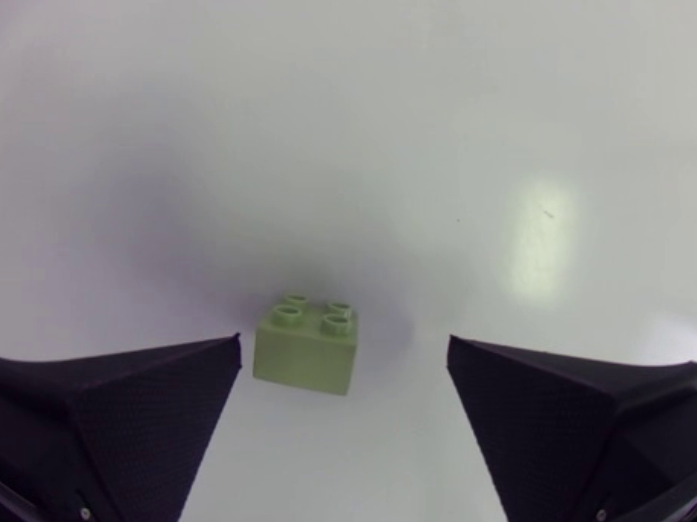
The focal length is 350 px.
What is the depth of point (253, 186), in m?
0.129
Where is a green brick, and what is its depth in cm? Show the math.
Pixel: (306, 334)
Edge pixels: (256, 334), (355, 351)
Apparent size = sqrt((355 - 256)^2 + (351 - 334)^2) = 100 px
Physical size ≈ 3.1 cm
Distance = focal length * physical size / apparent size = 350 * 3.1 / 100 = 10.8 cm
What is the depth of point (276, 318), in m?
0.106
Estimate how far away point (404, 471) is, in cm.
14.4
